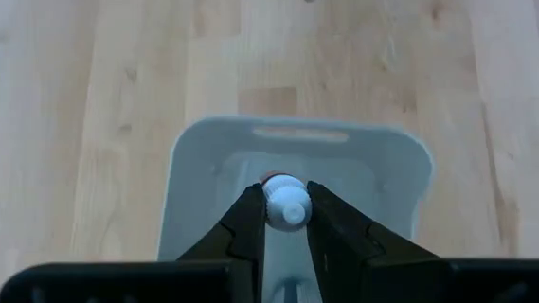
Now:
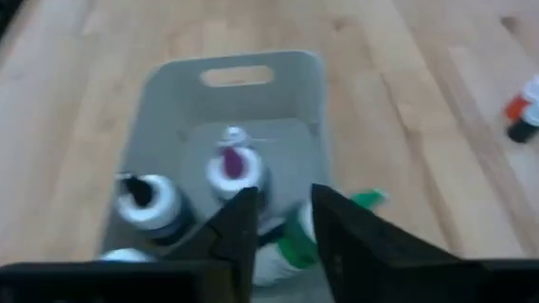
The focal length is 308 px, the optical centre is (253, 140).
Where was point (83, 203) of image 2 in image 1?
[107, 235]
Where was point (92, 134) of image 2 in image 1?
[105, 145]
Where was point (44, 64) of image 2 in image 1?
[31, 23]
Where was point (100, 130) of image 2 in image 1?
[115, 139]
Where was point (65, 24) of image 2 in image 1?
out of view
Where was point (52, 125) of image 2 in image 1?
[56, 123]
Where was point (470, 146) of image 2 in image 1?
out of view
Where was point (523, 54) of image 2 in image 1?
out of view
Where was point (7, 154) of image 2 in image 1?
[10, 157]
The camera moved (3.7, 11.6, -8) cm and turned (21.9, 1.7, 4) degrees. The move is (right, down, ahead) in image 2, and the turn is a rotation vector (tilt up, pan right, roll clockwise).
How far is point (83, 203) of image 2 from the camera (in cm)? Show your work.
In image 1: (107, 235)
Lens distortion: small
With the camera's turn undone = (107, 235) rotated by (-21.9, -1.7, -4) degrees = (72, 408)
Shift in y = 408 - 203 = 205 px
Pixels from centre = 408 - 140 = 268 px
Depth = (focal length * move down - pixels from centre * move ahead) / shift = (308 * 11.6 - 268 * (-8)) / 205 = (3572.8 - (-2144)) / 205 = 5716.8 / 205 = 27.9 cm
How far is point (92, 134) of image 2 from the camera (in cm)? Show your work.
In image 1: (105, 145)
Lens distortion: small
With the camera's turn undone = (105, 145) rotated by (-21.9, -1.7, -4) degrees = (84, 283)
Shift in y = 283 - 134 = 149 px
Pixels from centre = 283 - 140 = 143 px
Depth = (focal length * move down - pixels from centre * move ahead) / shift = (308 * 11.6 - 143 * (-8)) / 149 = (3572.8 - (-1144)) / 149 = 4716.8 / 149 = 31.7 cm
